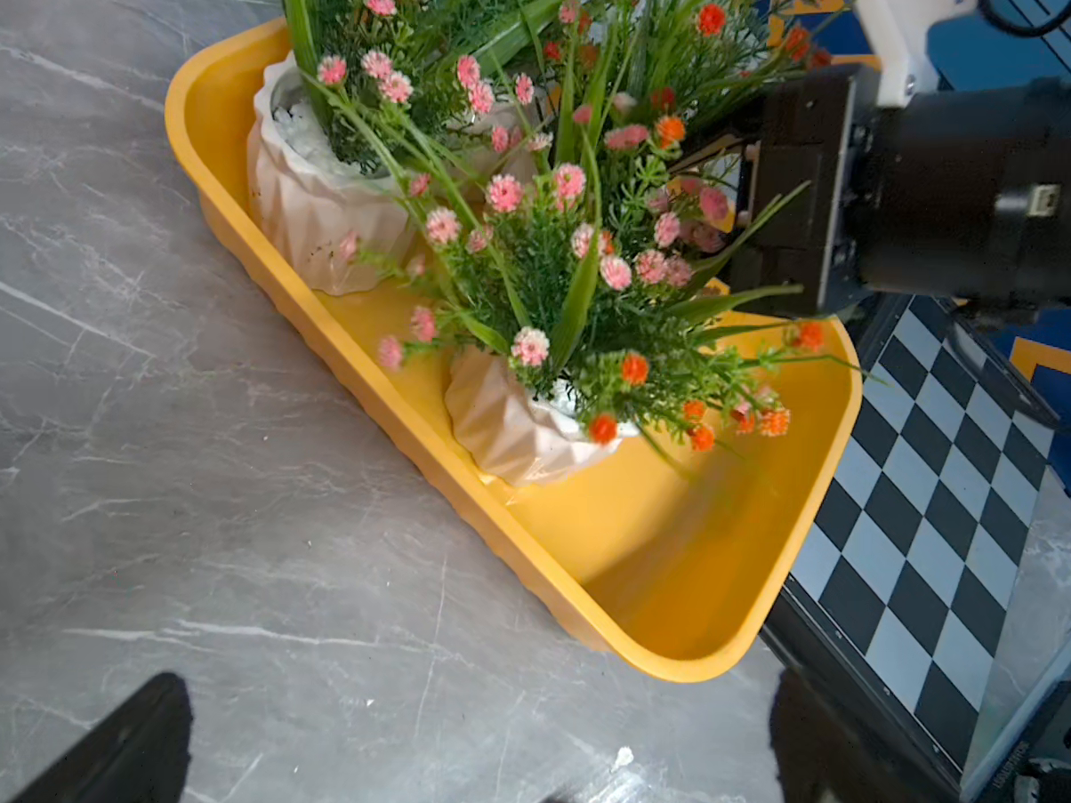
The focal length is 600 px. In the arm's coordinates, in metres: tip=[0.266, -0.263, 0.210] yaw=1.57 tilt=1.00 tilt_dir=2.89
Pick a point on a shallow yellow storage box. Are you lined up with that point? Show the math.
Shallow yellow storage box: pixel (655, 557)
Going straight down, the gripper lands at: (322, 698)
Error right in the picture: about 0.174 m
Error up in the picture: about 0.065 m
Picture right, in the arm's axes = (cos(yaw), sin(yaw)) = (cos(1.57), sin(1.57)) = (0.001, 1.000)
Picture up, in the arm's axes = (-sin(yaw), cos(yaw)) = (-1.000, 0.001)
Move = error right * picture right + error up * picture up = 0.174 * (0.001, 1.000) + 0.065 * (-1.000, 0.001) = (-0.065, 0.174) m
Target = tip + move = (0.266, -0.263) + (-0.065, 0.174) = (0.201, -0.089) m
Length of the move = sqrt((-0.065)^2 + 0.174^2) = 0.186 m
Lined up (within 0.02 m)? 0.186 >= 0.02, so no
